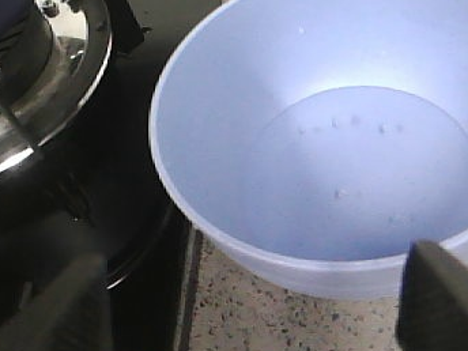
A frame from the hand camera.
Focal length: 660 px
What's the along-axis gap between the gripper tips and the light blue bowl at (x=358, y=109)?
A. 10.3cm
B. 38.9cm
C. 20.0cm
C

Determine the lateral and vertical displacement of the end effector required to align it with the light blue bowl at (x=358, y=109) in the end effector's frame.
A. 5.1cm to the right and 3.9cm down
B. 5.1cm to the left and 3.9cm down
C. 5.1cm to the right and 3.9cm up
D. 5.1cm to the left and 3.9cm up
A

